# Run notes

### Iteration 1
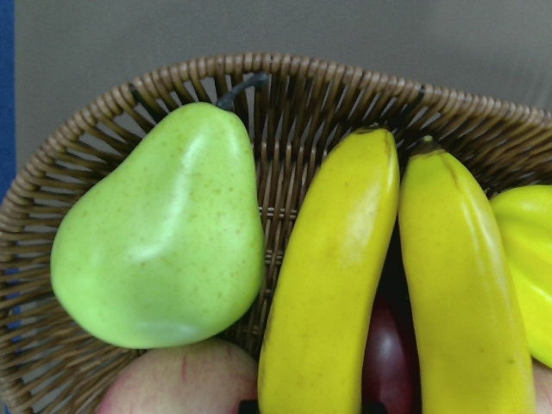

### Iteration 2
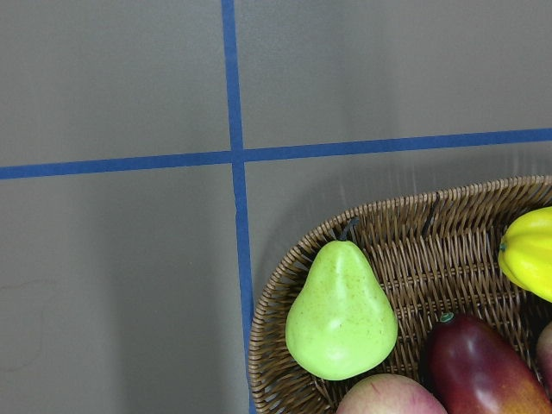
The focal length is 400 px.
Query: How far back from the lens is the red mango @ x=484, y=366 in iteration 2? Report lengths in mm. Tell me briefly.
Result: Somewhere near 257 mm.
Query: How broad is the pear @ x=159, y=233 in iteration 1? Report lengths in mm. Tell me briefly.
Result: Roughly 79 mm.
